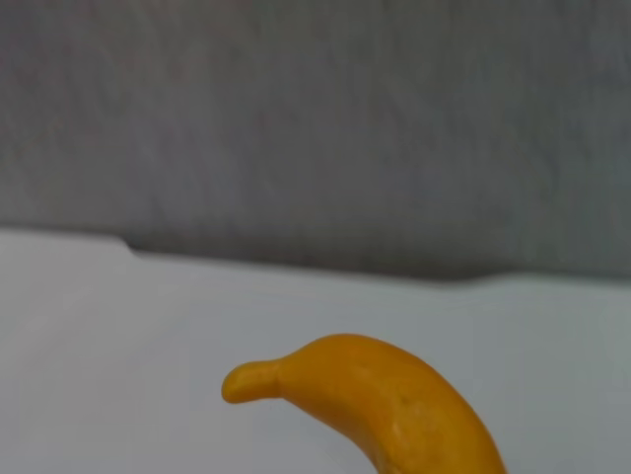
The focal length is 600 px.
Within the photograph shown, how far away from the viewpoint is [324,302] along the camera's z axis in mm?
472

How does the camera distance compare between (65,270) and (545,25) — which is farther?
(65,270)

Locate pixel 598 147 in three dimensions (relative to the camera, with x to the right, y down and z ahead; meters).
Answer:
(0.183, -0.060, 0.398)

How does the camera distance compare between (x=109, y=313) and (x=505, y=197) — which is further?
(x=109, y=313)

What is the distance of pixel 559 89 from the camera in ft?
1.290

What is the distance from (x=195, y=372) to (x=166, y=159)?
0.734ft

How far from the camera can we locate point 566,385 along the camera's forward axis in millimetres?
353

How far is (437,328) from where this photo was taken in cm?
42.1

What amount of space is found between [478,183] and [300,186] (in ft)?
0.495

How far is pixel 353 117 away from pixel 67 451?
0.304 m

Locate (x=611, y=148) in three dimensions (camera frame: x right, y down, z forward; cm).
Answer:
(19.0, -5.9, 39.5)

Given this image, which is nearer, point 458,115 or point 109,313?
point 458,115

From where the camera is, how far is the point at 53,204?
2.134 feet

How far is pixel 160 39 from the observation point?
0.504m

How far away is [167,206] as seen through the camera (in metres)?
0.585

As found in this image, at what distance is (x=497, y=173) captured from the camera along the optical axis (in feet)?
1.431

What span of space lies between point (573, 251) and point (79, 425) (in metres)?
0.362
